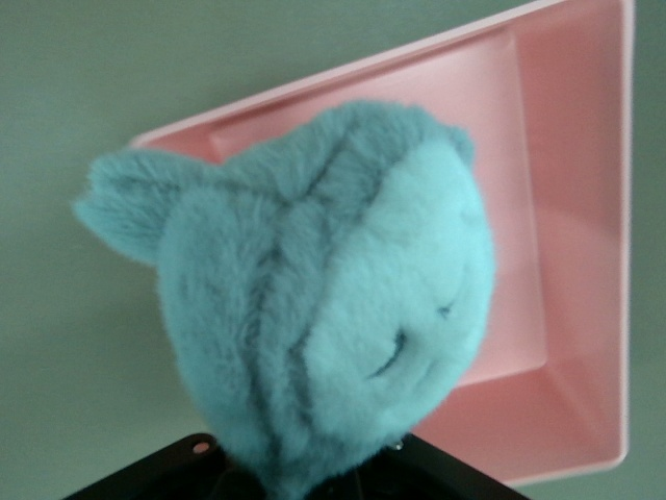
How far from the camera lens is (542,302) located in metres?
0.353

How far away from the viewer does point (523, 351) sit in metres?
0.377

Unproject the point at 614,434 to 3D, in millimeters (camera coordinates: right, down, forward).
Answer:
(208, 137, 297)

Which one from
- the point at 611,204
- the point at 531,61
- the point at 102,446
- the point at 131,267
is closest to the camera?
the point at 611,204

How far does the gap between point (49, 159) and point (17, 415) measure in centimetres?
28.9

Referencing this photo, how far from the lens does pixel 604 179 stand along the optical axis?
223 mm

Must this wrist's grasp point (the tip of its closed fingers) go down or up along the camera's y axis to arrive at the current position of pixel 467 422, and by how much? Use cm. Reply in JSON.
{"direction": "down", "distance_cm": 9.4}

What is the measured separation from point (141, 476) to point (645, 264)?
0.397m

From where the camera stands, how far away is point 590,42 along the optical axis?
0.199 meters

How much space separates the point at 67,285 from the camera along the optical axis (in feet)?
1.137

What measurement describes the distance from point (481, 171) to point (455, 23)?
0.103m

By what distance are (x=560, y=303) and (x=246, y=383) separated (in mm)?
326

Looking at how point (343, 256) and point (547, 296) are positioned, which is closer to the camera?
point (343, 256)

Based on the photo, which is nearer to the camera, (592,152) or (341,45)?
(592,152)

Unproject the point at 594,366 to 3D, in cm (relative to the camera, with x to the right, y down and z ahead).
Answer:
(19.4, 8.5, 29.8)

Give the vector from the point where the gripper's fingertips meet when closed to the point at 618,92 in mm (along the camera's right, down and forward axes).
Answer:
(148, -137, 29)

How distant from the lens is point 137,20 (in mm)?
259

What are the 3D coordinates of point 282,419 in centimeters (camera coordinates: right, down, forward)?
(-0.8, 2.7, 6.5)

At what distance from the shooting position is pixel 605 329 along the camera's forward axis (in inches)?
10.56

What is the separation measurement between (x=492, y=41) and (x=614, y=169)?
0.117m

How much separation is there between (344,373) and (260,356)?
0.044 ft

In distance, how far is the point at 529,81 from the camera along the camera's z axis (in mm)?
266

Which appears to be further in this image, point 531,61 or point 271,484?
point 531,61

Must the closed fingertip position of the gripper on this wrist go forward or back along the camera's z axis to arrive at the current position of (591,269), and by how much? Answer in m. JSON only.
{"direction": "forward", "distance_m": 0.099}

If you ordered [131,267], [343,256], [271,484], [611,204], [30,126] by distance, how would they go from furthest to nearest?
[131,267]
[30,126]
[611,204]
[271,484]
[343,256]

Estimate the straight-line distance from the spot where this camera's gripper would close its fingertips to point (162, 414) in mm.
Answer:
320

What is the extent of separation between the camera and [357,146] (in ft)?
0.241
